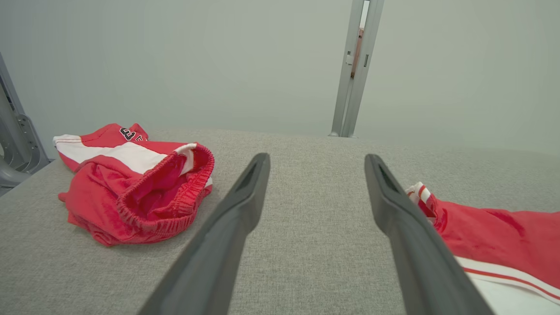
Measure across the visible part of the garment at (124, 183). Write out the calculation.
True size: about 14.4 cm
Edges: (69, 188), (210, 177)
Size in pixels = sqrt((210 - 69)^2 + (188 - 177)^2) = 141 px
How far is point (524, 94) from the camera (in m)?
0.80
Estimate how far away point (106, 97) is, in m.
0.70
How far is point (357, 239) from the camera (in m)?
0.25
